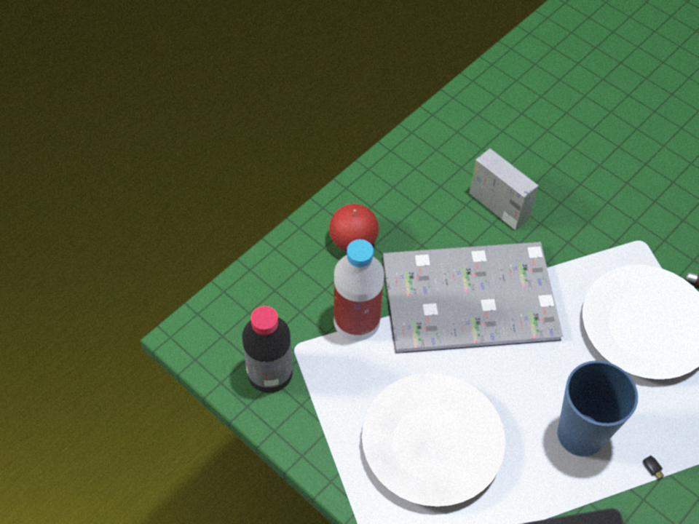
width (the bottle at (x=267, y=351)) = 5 centimeters
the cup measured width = 8 centimeters
